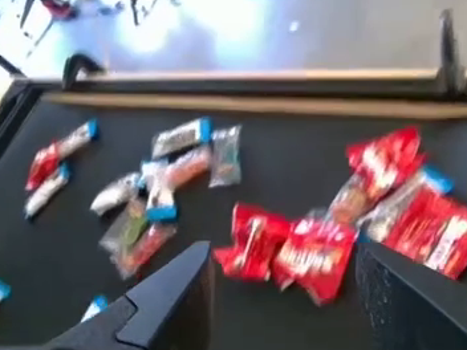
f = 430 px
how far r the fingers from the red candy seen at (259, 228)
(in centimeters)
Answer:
Distance from the claw tips to the red candy seen at (259, 228) is estimated at 30.4 centimeters.
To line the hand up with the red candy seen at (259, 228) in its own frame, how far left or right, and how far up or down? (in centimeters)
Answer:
To center the red candy seen at (259, 228) on the tool axis, the gripper moves 0.3 centimeters to the left and 13.0 centimeters down.
